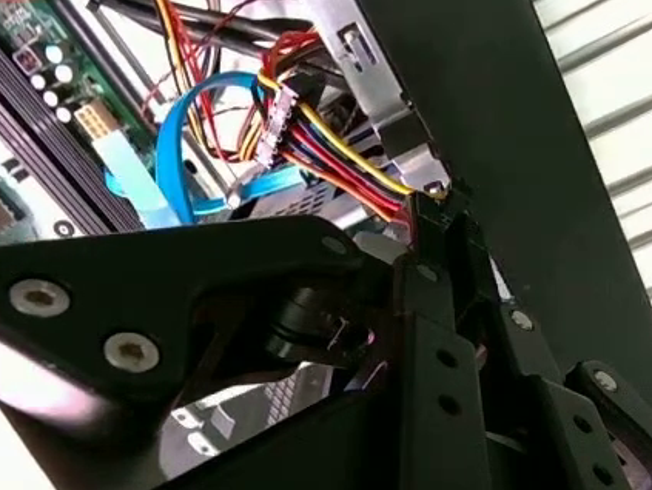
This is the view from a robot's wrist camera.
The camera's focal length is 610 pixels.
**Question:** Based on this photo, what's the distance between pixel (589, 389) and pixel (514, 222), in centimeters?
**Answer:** Approx. 6.8 cm.

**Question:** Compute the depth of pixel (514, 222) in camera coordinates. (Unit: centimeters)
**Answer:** Approx. 16.7 cm.

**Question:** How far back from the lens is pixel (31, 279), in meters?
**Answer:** Approx. 0.078 m.

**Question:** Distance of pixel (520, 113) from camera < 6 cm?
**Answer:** No.

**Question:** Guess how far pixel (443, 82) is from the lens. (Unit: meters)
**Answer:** Approx. 0.152 m.

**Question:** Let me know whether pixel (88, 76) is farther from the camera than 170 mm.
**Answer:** Yes.

